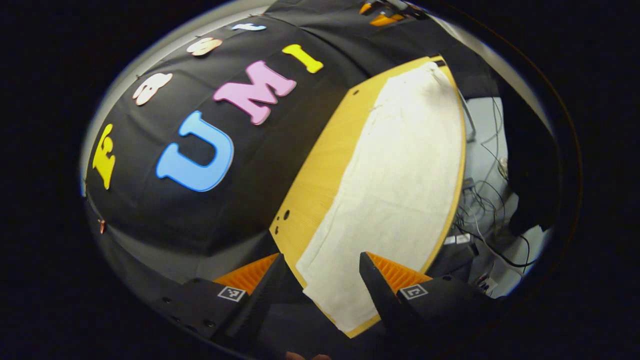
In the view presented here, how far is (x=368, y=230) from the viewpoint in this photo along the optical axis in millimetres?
316

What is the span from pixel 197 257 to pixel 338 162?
2.713 feet

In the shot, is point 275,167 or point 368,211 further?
point 275,167

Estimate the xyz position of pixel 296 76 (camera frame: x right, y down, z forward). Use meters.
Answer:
(-0.137, -0.685, 0.720)

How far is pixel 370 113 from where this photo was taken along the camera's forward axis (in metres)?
0.60

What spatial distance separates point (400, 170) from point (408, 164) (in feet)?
0.08

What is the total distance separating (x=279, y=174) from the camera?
791mm

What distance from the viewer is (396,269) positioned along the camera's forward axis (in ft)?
0.32

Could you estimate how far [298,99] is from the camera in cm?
76.2

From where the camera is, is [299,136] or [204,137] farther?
[299,136]

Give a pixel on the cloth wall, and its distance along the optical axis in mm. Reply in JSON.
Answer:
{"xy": [280, 150], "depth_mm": 764}

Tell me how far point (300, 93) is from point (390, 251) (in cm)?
90.4

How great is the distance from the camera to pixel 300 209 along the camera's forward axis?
647mm

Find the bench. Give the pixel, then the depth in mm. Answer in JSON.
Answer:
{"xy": [320, 170], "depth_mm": 697}

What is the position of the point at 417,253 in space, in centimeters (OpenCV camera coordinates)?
(15.8, 13.2, 20.2)

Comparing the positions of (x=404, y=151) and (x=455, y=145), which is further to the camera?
(x=404, y=151)

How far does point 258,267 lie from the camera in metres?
0.10

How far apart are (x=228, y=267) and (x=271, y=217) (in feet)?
1.30

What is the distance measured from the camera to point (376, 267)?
0.10 metres
